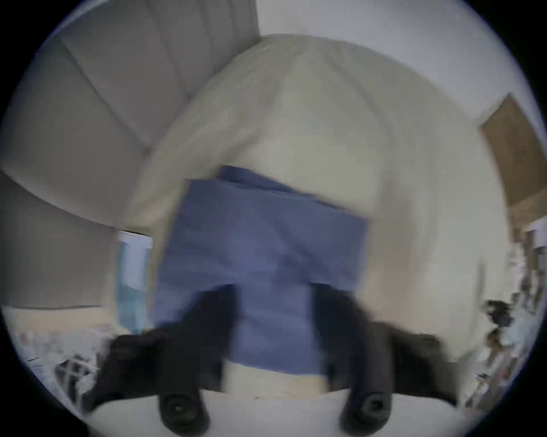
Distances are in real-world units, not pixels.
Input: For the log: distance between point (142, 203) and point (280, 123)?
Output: approx 25.1 cm
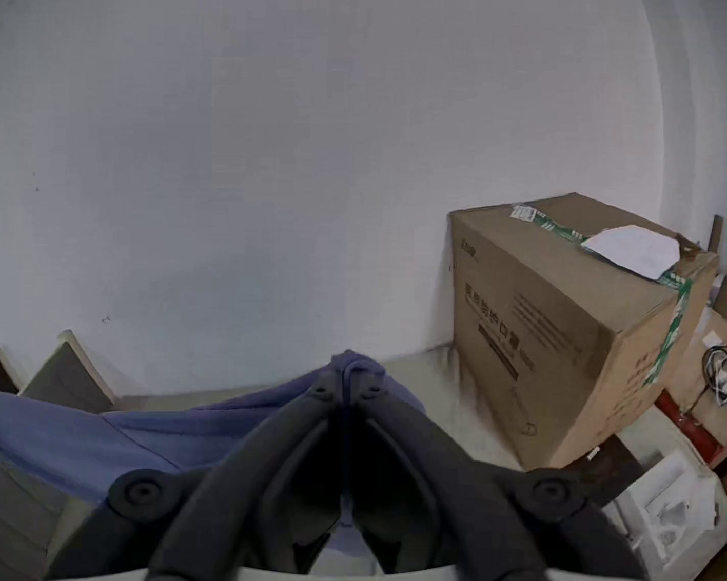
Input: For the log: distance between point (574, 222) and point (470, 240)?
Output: approx 30.8 cm
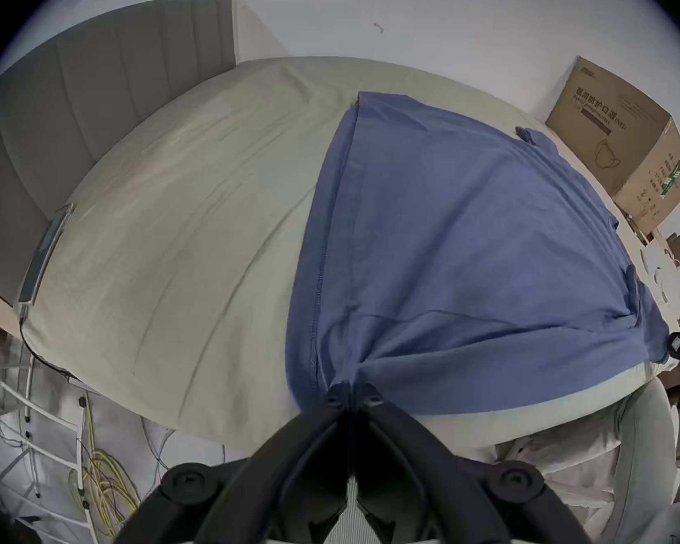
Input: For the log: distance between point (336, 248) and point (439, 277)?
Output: approx 8.6 cm
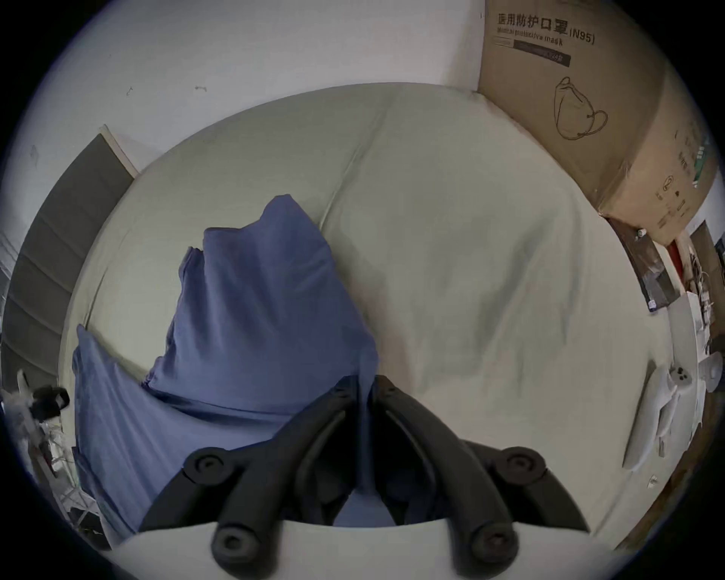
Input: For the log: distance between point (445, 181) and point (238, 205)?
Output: approx 23.1 cm
